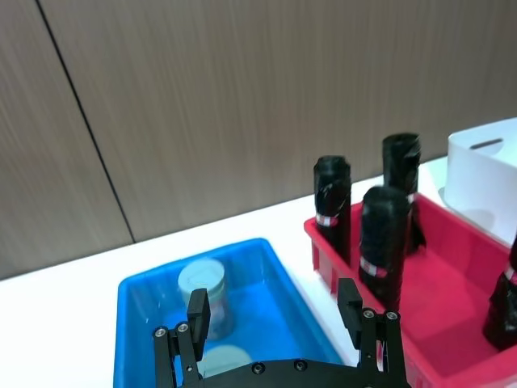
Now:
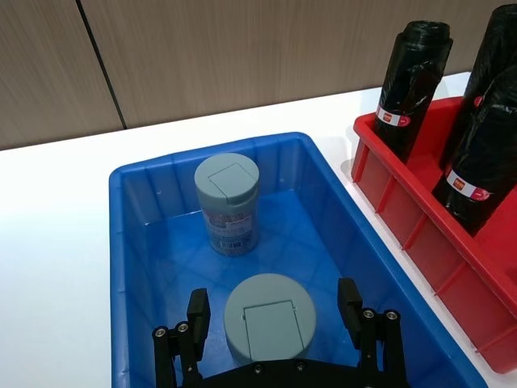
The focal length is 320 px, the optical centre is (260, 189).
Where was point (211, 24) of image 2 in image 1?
[196, 161]
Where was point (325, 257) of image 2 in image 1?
[287, 335]
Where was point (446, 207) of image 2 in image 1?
[365, 284]
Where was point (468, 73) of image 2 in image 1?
hidden
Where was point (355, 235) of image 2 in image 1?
[298, 313]
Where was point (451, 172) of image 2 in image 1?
[361, 257]
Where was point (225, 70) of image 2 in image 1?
[211, 191]
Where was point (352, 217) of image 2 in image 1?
[294, 299]
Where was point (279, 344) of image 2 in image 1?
out of view
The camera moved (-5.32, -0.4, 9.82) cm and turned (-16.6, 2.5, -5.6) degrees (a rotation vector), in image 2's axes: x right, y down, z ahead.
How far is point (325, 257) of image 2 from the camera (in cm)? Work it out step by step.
In image 1: (287, 335)
Lens distortion: small
Without the rotation = (287, 335) rotated by (16.6, -2.5, 5.6) degrees = (262, 235)
Disparity in x = 262 - 325 = -63 px
Pixels from centre = 262 - 260 = 2 px
Depth = (focal length * move right - pixels from centre * move ahead) / disparity = (320 * (-5.32) - 2 * 9.82) / (-63) = (-1702.4 - 19.64) / (-63) = -1722.04 / (-63) = 27.3 cm
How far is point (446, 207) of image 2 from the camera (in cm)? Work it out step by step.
In image 1: (365, 284)
Lens distortion: small
Without the rotation = (365, 284) rotated by (16.6, -2.5, 5.6) degrees = (341, 197)
Disparity in x = 341 - 446 = -105 px
Pixels from centre = 341 - 260 = 81 px
Depth = (focal length * move right - pixels from centre * move ahead) / disparity = (320 * (-5.32) - 81 * 9.82) / (-105) = (-1702.4 - 795.42) / (-105) = -2497.82 / (-105) = 23.8 cm
